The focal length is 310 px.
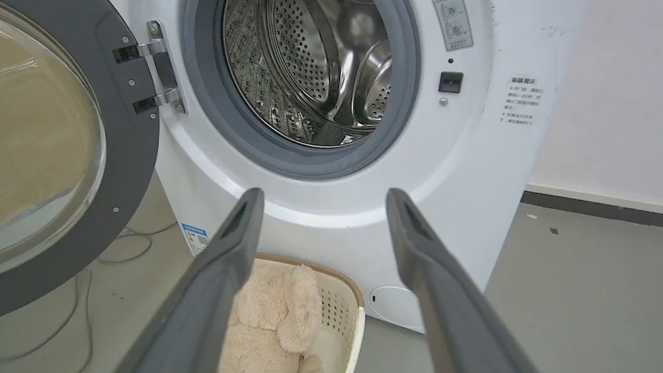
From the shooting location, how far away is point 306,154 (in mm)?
498

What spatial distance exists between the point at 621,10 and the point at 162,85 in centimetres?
86.8

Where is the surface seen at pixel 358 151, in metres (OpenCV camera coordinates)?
(0.037, -0.048, 0.422)

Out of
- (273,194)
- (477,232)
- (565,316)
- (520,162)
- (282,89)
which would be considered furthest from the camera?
(282,89)

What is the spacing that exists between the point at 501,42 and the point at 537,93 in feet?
0.20

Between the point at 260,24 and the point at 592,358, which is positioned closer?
the point at 592,358

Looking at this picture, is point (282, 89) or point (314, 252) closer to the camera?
point (314, 252)

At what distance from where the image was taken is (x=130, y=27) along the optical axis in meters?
0.43

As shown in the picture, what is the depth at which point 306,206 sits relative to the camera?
1.686ft

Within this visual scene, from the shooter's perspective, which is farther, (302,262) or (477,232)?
(302,262)

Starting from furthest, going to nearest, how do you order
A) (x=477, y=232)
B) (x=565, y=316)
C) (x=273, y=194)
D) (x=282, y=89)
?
(x=282, y=89)
(x=565, y=316)
(x=273, y=194)
(x=477, y=232)

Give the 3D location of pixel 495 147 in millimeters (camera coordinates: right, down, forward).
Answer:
(177, -42, 337)

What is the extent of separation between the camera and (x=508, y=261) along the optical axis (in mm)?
735

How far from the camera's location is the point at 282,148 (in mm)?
518

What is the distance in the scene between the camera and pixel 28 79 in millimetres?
318

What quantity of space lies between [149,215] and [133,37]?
0.68 meters

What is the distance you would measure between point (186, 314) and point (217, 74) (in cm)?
49.3

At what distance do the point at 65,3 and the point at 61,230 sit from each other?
0.28 metres

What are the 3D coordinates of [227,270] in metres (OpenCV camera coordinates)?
(-0.027, 0.022, 0.078)

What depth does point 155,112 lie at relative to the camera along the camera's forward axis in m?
0.46

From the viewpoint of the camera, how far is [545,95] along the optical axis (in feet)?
0.96

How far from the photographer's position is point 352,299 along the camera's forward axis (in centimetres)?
50.8

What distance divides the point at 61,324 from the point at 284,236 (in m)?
0.56
